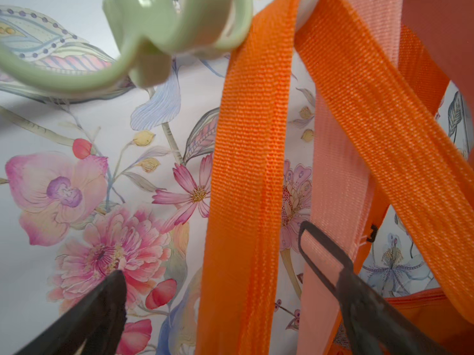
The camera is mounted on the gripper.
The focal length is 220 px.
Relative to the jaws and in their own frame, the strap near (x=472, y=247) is 102 mm to the right, 15 mm up and 4 mm forward.
